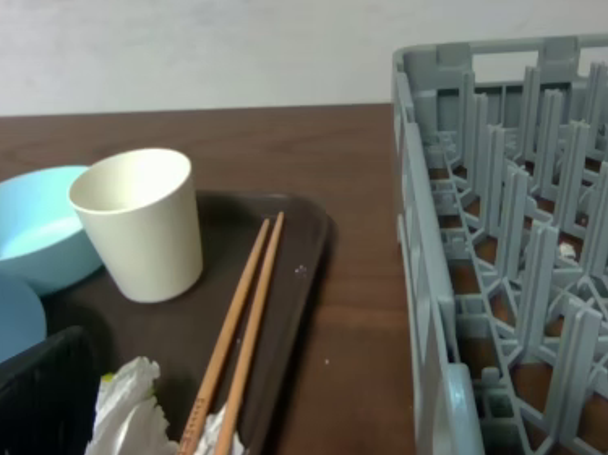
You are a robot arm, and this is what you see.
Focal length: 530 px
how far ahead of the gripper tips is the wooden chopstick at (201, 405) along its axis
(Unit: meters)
0.126 m
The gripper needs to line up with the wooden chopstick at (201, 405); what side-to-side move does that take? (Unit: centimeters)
left 7.6 cm
